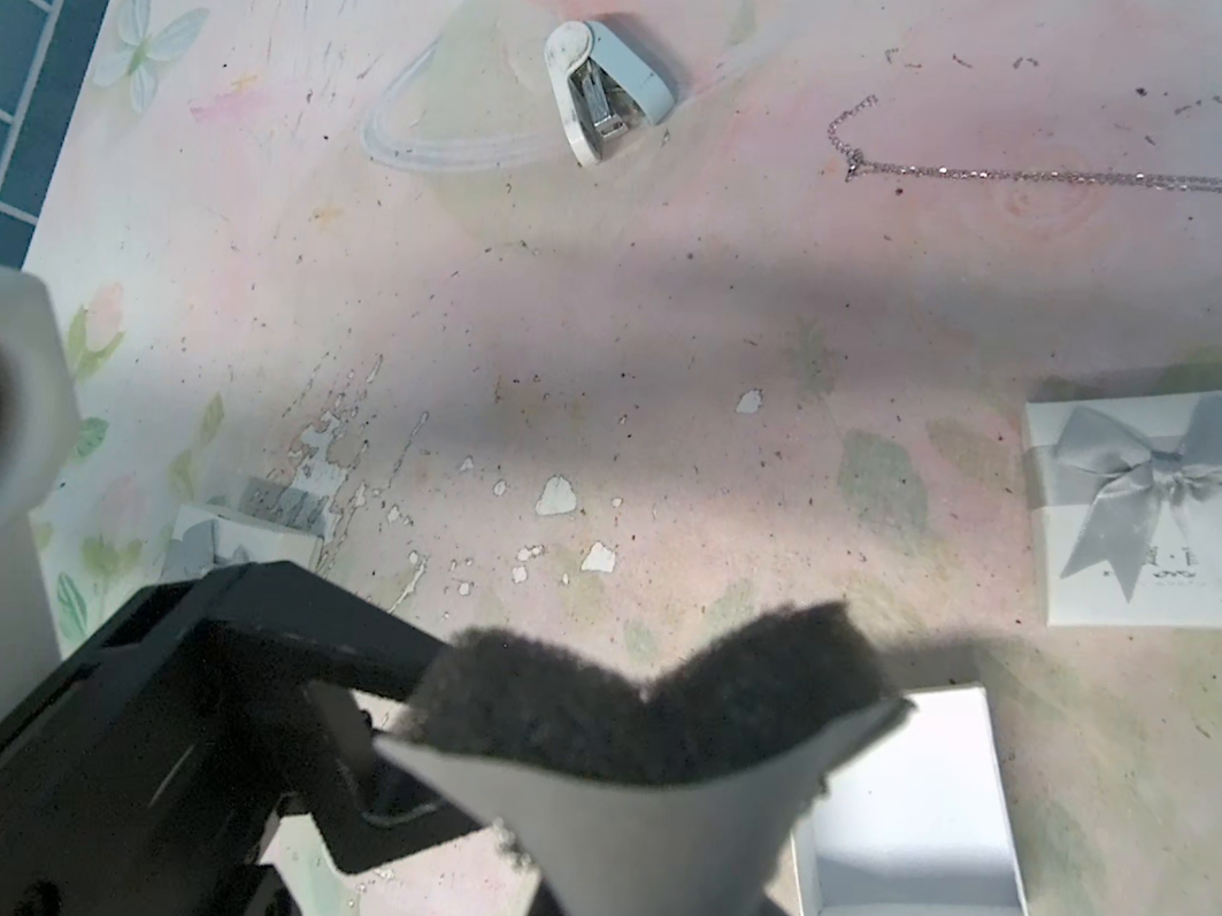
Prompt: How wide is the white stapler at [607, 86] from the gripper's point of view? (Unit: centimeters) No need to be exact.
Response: About 5 cm across.

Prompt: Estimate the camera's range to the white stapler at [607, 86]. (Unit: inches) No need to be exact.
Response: Around 15 in.

